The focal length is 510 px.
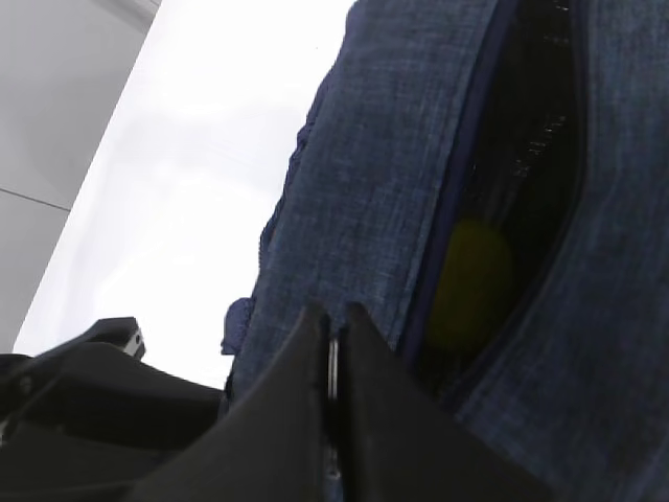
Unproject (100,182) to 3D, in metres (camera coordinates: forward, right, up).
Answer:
(0.746, -0.341, 0.072)

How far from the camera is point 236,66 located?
0.585 m

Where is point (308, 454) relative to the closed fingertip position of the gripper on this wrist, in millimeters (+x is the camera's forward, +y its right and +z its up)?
(-56, -2, -2)

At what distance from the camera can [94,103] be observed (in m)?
0.818

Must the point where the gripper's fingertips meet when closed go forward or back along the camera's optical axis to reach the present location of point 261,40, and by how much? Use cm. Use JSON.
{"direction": "forward", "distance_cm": 44.4}

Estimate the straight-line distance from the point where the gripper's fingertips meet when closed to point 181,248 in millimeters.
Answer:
484

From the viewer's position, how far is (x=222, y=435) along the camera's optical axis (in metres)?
0.070

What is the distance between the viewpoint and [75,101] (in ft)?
2.624

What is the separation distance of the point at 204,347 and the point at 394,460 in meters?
0.474

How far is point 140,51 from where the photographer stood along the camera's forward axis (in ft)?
2.593

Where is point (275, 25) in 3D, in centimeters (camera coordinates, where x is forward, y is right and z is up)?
(55.6, -6.6, 22.3)

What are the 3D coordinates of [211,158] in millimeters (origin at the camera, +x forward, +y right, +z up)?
(575, -140, 83)

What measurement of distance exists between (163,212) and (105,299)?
0.145m

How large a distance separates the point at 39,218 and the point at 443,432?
888mm

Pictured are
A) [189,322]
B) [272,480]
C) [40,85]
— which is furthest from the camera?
[40,85]

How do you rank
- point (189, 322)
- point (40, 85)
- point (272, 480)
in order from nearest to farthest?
point (272, 480) < point (189, 322) < point (40, 85)

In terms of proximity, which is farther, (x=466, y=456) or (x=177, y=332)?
(x=177, y=332)

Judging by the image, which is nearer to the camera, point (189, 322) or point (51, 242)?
point (189, 322)

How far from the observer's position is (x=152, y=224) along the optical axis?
62.5 cm

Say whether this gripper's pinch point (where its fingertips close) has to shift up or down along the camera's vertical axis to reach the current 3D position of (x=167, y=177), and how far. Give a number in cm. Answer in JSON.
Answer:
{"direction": "up", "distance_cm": 9.2}

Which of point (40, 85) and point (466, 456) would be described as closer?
point (466, 456)

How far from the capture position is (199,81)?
2.070 feet

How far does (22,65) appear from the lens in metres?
0.740

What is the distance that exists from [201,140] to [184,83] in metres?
0.108

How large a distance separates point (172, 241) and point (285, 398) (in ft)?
1.769

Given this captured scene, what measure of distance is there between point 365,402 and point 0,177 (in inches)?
33.57

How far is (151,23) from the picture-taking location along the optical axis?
844mm
